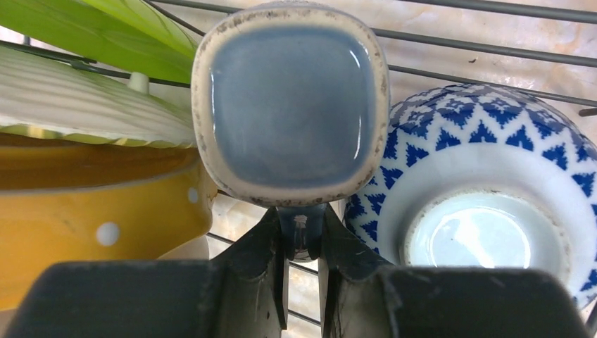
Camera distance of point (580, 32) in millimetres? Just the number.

144

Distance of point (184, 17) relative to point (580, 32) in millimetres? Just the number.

224

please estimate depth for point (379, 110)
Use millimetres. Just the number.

69

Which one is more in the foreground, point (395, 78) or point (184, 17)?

point (395, 78)

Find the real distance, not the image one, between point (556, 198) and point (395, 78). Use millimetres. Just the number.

101

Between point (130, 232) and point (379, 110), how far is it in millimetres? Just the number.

82

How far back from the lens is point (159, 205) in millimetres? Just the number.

105

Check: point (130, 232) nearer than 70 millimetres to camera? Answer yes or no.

no

